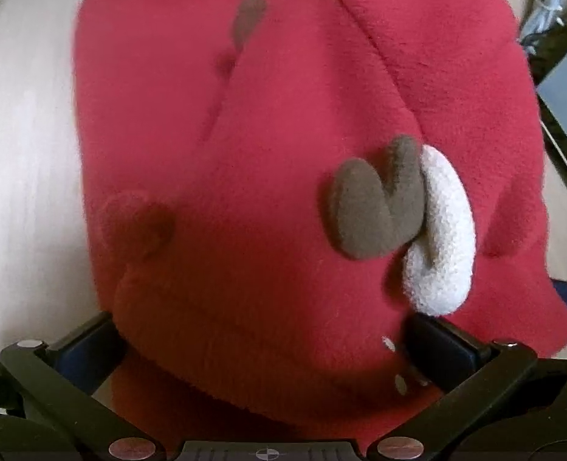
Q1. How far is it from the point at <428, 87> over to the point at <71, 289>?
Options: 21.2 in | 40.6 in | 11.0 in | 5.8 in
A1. 5.8 in

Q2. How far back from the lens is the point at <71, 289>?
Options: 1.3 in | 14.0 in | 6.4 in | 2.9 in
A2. 6.4 in

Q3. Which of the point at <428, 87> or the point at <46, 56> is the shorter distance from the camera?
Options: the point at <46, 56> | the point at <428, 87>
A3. the point at <428, 87>

